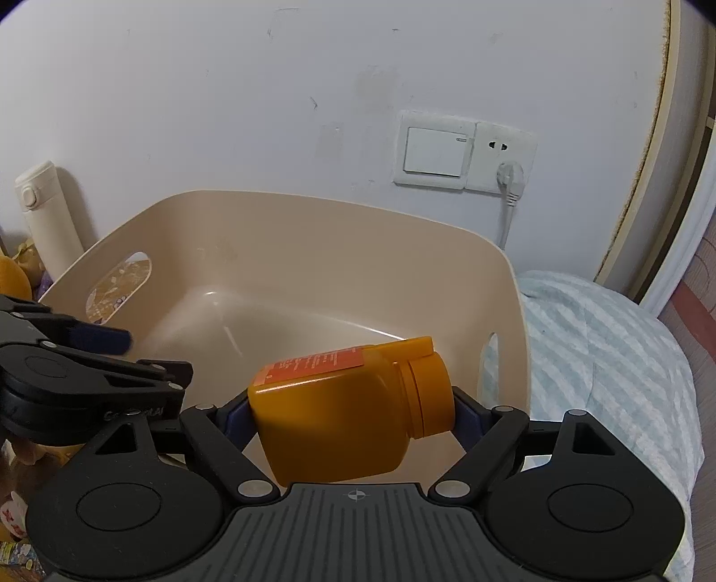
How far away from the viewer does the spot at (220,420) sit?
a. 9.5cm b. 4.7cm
a
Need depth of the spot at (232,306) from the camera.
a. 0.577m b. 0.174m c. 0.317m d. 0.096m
c
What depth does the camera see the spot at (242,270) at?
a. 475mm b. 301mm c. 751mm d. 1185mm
b
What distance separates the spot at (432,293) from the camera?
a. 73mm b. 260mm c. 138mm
b
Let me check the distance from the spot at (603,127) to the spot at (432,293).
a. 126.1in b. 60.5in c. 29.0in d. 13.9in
d
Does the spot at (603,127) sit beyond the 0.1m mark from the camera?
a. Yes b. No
a
